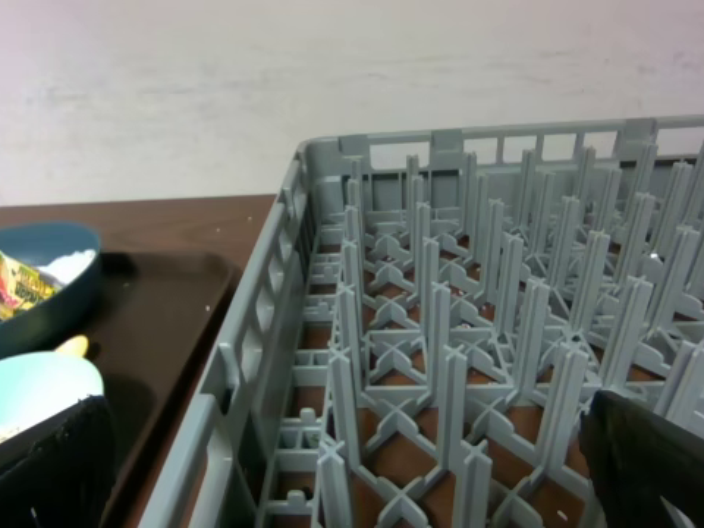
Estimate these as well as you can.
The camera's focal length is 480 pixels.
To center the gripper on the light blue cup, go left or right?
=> Left
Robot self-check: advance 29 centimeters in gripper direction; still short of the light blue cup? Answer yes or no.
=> No
